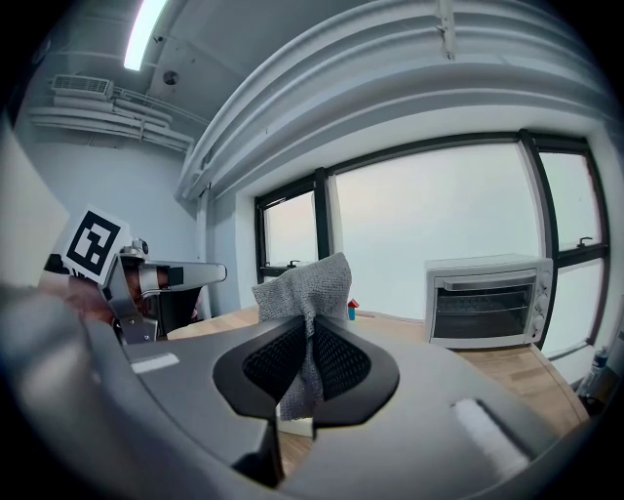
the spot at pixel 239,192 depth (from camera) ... 1.466 metres
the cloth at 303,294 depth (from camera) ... 0.104 metres
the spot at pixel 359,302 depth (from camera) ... 1.063 metres
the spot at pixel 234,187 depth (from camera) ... 1.505 metres
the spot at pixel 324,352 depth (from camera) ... 0.086 metres
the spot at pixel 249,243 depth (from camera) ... 1.569 metres
